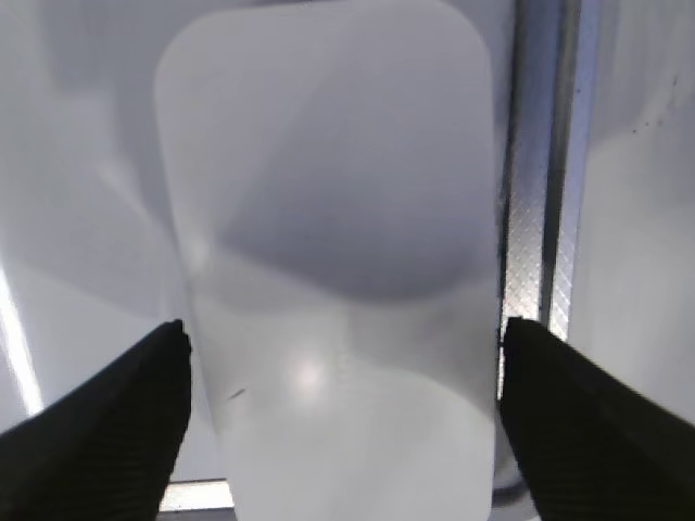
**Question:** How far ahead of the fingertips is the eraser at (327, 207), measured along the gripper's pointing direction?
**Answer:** Roughly 0.027 meters.

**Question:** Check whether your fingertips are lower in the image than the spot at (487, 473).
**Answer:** No.

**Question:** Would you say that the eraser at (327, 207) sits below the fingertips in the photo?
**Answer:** No.

